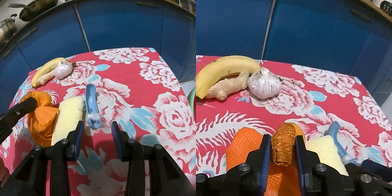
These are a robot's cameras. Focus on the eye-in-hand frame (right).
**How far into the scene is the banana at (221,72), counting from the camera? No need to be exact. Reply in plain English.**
I'd say 23 centimetres.

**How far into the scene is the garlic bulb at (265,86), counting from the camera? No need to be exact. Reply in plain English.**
I'd say 23 centimetres.

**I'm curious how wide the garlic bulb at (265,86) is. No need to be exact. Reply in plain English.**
About 5 centimetres, judging by the image.

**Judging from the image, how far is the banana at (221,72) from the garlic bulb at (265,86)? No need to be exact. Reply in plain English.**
Estimated: 8 centimetres.

